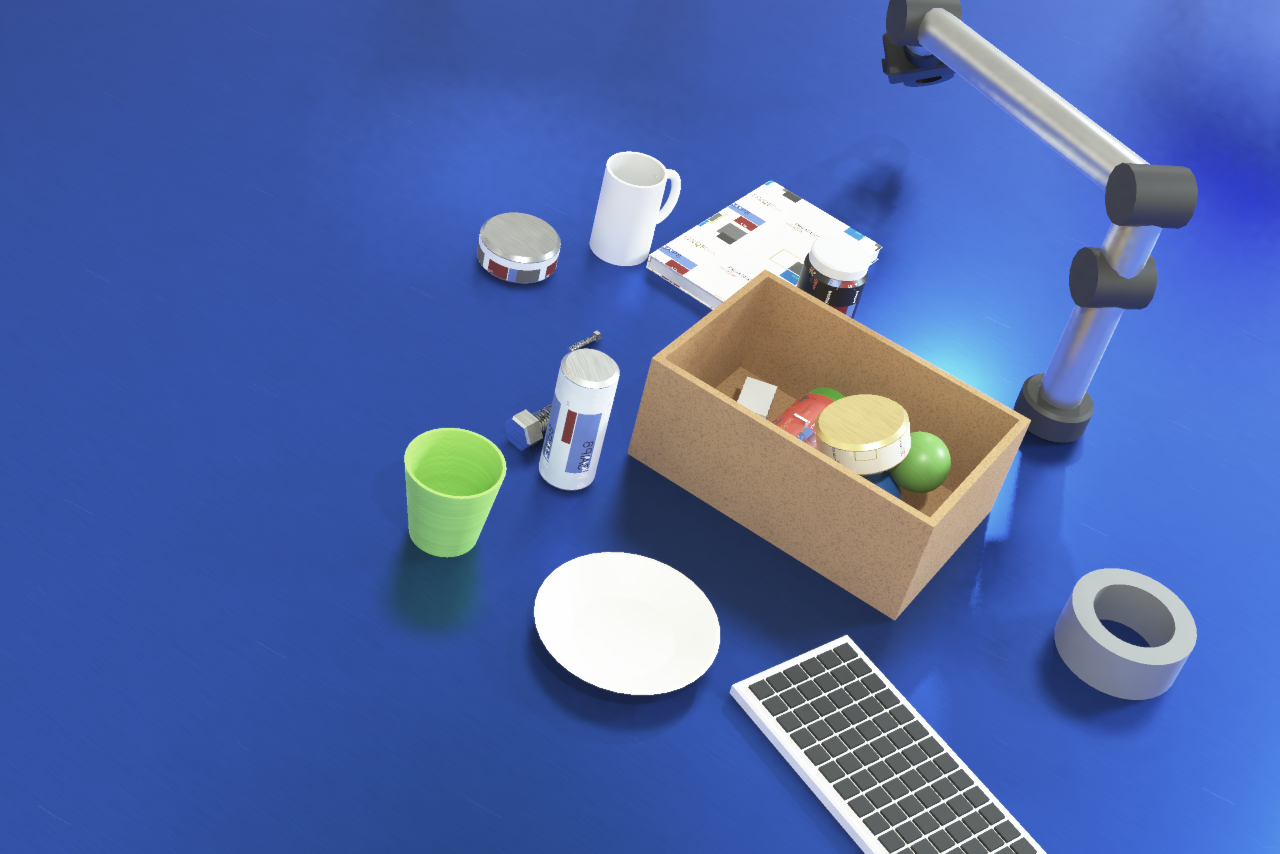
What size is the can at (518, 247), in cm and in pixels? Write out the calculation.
Real span ≈ 8.1 cm
Endpoints: (479, 240), (557, 255)
Span in pixels = sqrt((557 - 479)^2 + (255 - 240)^2) = 79 px
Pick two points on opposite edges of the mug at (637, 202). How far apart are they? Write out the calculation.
Real span ≈ 12.0 cm
Endpoints: (624, 265), (648, 155)
Span in pixels = sqrt((648 - 624)^2 + (265 - 155)^2) = 113 px
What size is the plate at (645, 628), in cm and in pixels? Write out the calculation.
Real span ≈ 16.0 cm
Endpoints: (536, 597), (717, 649)
Span in pixels = sqrt((717 - 536)^2 + (649 - 597)^2) = 188 px
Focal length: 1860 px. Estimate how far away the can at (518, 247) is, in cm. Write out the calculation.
Depth = focal length * real span / span in pixels = 1860 * 8.1 / 79 = 190.7 cm
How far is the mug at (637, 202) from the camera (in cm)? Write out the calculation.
Depth = focal length * real span / span in pixels = 1860 * 12.0 / 113 = 197.5 cm
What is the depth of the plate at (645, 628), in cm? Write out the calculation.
Depth = focal length * real span / span in pixels = 1860 * 16.0 / 188 = 158.3 cm
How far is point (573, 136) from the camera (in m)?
2.165
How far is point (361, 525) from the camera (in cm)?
163.9
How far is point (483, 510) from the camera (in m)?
1.597
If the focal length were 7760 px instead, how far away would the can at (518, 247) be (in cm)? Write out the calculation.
Depth = focal length * real span / span in pixels = 7760 * 8.1 / 79 = 795.6 cm
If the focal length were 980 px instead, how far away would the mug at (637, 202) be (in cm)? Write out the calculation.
Depth = focal length * real span / span in pixels = 980 * 12.0 / 113 = 104.1 cm
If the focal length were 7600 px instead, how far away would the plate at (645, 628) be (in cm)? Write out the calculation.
Depth = focal length * real span / span in pixels = 7600 * 16.0 / 188 = 646.8 cm
